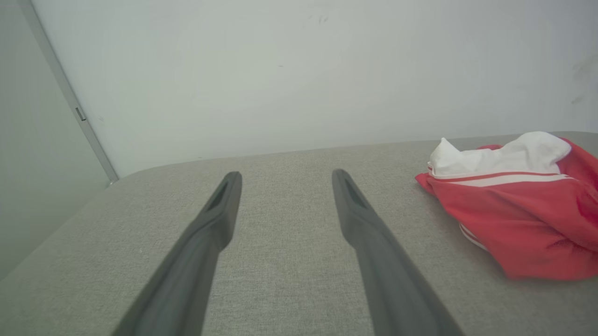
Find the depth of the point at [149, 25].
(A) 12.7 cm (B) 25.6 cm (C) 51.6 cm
(C) 51.6 cm

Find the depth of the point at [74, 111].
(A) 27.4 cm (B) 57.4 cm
(B) 57.4 cm

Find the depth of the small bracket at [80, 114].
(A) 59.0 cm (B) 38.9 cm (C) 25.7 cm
(A) 59.0 cm

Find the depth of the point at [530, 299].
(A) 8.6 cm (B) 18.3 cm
(B) 18.3 cm

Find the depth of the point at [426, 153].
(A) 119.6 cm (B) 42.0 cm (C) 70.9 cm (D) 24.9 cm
(B) 42.0 cm

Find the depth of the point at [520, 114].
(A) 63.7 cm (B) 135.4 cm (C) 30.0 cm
(A) 63.7 cm

